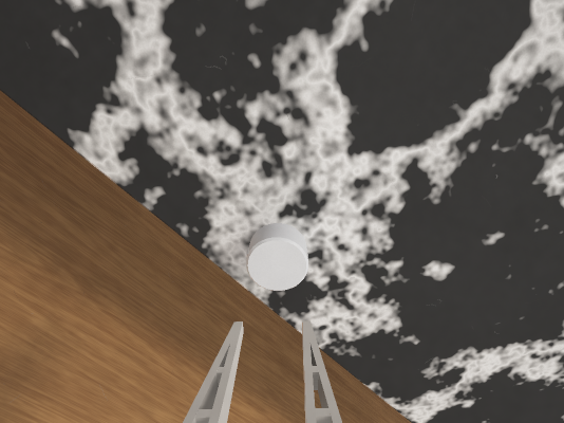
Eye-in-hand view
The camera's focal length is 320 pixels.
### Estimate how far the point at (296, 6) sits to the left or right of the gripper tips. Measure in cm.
right 1

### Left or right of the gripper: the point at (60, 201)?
left

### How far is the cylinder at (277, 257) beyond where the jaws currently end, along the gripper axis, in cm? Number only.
3

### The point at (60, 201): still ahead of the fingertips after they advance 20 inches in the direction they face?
no

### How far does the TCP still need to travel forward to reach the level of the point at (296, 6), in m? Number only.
0.05

